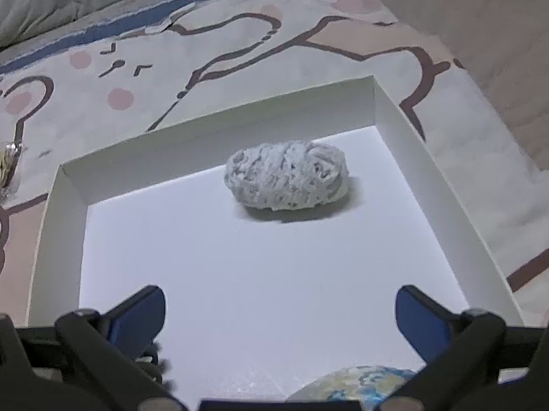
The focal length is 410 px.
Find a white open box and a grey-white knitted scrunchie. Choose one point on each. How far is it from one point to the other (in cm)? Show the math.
White open box: pixel (65, 215), depth ≈ 29.3 cm
Grey-white knitted scrunchie: pixel (288, 176), depth ≈ 26.6 cm
Difference in the image plane ≈ 17.8 cm
Depth difference = 29.3 − 26.6 = 2.7 cm
Total distance = √(difference in the image plane² + depth difference²) = √(17.8² + 2.7²) = 18.0 cm
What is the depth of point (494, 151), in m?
0.293
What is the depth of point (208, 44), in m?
0.464
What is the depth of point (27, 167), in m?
0.380
